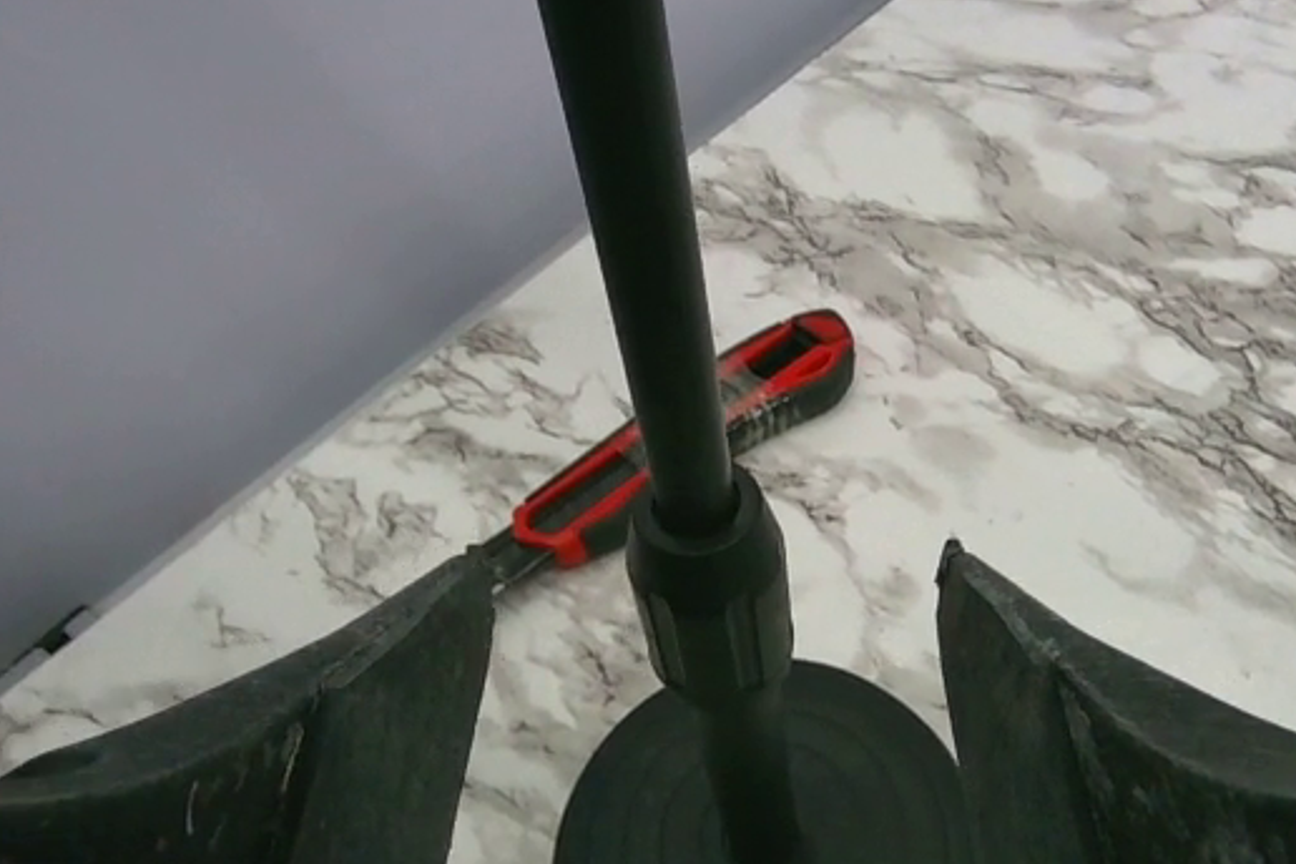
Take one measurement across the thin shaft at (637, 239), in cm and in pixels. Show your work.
True size ≈ 1.1 cm
Edge pixels: (596, 248), (695, 228)
Size in pixels = √((695 - 596)² + (248 - 228)²) = 101 px
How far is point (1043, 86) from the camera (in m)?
0.50
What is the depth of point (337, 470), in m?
0.36
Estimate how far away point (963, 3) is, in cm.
56.5
